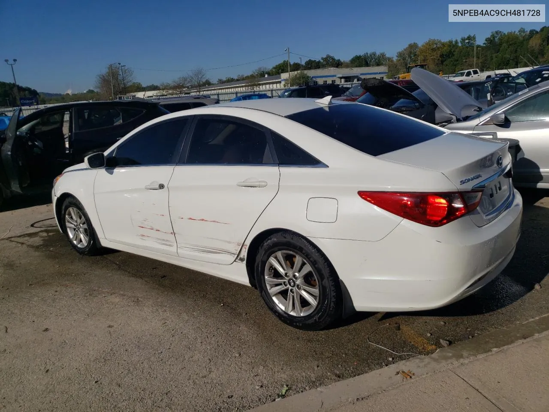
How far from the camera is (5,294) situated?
14.5 feet

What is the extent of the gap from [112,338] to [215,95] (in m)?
33.5

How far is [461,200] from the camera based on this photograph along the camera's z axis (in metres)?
2.71

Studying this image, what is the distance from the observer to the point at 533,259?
4.22 meters

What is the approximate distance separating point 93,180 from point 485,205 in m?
3.78

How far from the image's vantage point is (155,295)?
4152mm

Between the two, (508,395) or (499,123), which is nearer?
(508,395)

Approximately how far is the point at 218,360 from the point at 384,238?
54.3 inches

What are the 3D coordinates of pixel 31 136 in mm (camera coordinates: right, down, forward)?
(-4317, -1231, 8062)

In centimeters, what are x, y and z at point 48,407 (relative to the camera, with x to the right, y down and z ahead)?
(-134, 120, 270)

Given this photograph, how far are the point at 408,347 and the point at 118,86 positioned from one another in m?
59.0

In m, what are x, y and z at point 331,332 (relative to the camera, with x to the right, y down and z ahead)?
(0.41, 0.92, 3.29)

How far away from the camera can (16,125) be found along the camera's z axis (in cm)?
746

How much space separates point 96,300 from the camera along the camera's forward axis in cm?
412

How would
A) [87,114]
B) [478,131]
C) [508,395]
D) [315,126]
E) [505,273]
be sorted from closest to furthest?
[508,395]
[315,126]
[505,273]
[478,131]
[87,114]

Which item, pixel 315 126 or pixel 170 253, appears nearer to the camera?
pixel 315 126

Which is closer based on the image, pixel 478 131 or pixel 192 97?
pixel 478 131

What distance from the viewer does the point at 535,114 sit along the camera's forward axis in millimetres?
5793

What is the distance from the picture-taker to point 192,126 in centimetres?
404

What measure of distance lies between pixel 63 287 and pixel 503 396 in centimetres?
388

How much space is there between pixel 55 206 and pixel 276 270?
338 cm

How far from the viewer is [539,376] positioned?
2.57 m

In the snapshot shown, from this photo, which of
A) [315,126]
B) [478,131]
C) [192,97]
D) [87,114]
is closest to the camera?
[315,126]
